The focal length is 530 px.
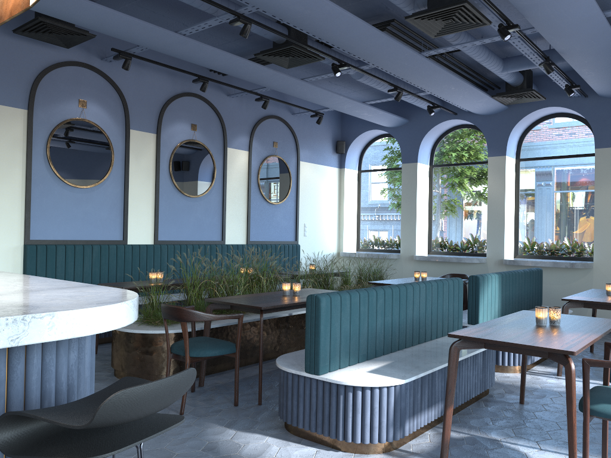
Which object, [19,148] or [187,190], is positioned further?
[187,190]

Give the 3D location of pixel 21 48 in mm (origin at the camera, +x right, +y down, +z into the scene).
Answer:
(-3200, -2038, 5956)

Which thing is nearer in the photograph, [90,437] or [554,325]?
[90,437]

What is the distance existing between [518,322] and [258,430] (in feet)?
6.29

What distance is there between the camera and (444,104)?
9.32m

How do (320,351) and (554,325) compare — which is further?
(554,325)

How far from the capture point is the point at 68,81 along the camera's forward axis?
6381mm

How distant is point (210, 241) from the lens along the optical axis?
8071 mm

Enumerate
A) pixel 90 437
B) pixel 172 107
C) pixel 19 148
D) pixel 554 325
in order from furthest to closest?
pixel 172 107
pixel 19 148
pixel 554 325
pixel 90 437

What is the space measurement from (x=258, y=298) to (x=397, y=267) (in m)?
5.59

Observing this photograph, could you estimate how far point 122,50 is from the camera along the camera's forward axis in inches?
273

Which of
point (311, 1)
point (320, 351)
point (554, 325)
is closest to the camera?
point (320, 351)

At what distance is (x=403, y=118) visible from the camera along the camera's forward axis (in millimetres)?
9578

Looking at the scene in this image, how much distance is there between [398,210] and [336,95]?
3.23 metres

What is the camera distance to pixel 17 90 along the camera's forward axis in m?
5.93

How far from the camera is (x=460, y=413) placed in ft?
13.1

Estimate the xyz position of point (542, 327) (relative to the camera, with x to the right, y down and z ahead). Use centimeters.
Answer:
(154, 64, 345)

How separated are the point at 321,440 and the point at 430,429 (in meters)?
0.82

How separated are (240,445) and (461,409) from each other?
1.78 m

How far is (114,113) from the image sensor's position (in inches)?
270

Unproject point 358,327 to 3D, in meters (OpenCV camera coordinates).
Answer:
(0.36, 0.67, 3.61)

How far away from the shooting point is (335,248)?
34.9 feet

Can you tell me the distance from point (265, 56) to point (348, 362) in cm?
416
